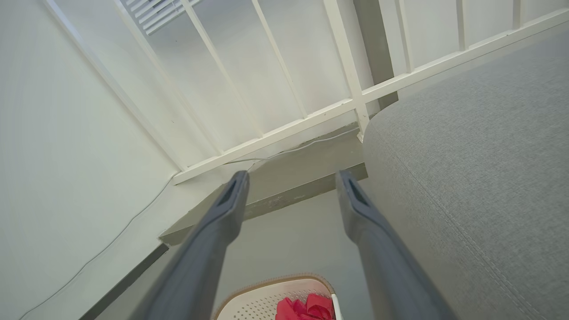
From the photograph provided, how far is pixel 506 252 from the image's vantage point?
18.7 cm

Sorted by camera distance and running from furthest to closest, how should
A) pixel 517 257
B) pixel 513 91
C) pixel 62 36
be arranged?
1. pixel 62 36
2. pixel 513 91
3. pixel 517 257

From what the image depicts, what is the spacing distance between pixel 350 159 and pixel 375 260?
78.5cm

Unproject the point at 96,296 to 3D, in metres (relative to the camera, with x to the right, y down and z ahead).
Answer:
(-0.764, 0.557, 0.838)

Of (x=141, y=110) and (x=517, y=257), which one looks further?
(x=141, y=110)

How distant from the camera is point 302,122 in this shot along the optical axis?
0.837 m

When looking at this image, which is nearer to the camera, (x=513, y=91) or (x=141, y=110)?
(x=513, y=91)

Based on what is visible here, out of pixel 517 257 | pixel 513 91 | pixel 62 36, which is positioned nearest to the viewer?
pixel 517 257

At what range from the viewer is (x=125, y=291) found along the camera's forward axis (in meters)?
0.885

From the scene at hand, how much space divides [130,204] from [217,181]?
0.379 m

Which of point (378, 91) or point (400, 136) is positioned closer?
point (400, 136)

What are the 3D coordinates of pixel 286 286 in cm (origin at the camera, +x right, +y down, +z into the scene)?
(0.4, 28.0, 47.4)

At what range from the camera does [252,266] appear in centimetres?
71.3

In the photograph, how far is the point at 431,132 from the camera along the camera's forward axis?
1.120 feet

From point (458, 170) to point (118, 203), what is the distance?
1072 mm

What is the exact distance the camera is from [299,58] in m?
0.955

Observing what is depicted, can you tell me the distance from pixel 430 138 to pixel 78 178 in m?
1.073

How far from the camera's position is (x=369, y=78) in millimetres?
1007

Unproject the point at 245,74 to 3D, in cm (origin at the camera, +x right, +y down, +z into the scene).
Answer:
(-18.1, -38.3, 99.0)

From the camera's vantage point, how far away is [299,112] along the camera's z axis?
3.517ft

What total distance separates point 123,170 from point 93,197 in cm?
14.0

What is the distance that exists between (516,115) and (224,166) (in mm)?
1057

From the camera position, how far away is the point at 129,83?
0.826m
